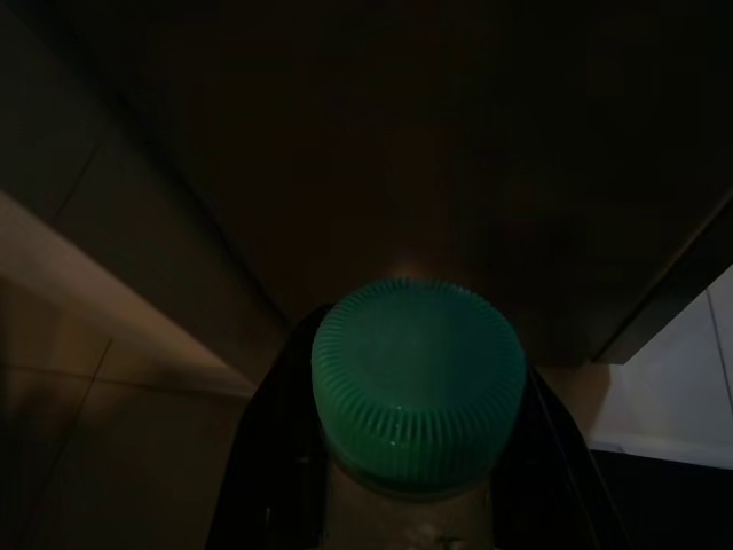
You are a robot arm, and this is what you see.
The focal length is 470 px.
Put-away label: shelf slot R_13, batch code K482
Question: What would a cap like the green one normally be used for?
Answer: It is normally used to close a bottle or similar container.

Question: i need the depth for the surface at column 458, row 354
Measure in centimetres.
Answer: 7.0

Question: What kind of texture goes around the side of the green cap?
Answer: The side of the cap has fine vertical ridges all the way around.

Question: Range to the green cap located at column 419, row 385? Measure in centimetres.
Answer: 6.7

Question: Say the depth of the surface at column 612, row 345. Measure in centimetres.
Answer: 74.9

Question: For the surface at column 438, row 351 and the surface at column 586, row 351, whose distance to the camera is larger?
Answer: surface at column 586, row 351

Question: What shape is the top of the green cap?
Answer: Round and flat

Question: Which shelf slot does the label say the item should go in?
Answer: The label says it should go in shelf slot R_13.

